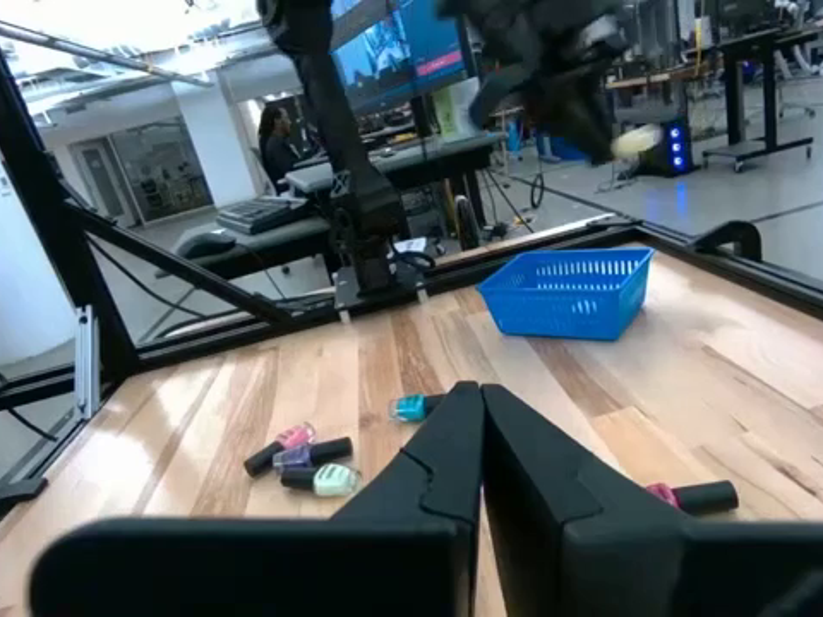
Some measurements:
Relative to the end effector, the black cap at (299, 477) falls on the left.
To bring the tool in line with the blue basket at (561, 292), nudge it right.
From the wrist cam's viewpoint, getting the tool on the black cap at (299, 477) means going down.
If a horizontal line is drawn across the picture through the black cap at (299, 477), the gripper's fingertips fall above it.
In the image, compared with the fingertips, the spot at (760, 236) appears higher.
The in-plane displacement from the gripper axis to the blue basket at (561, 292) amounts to 112 mm to the right and 111 mm down.
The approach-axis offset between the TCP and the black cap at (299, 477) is 246 mm.
